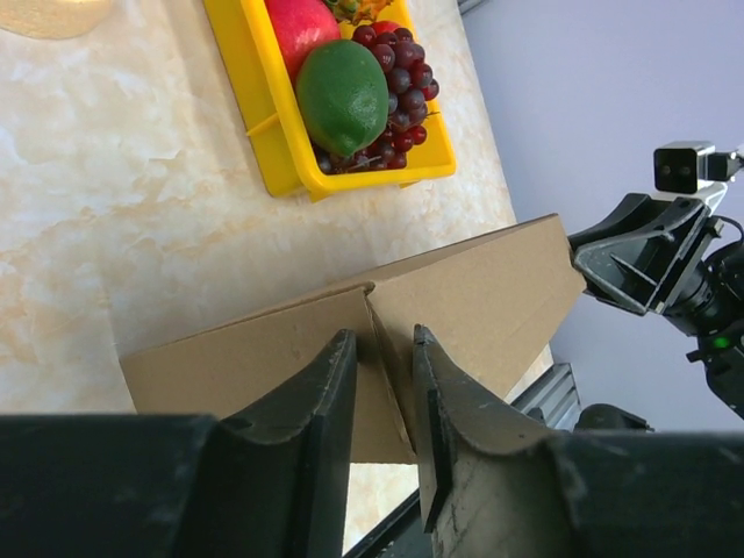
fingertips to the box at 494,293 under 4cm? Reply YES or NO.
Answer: NO.
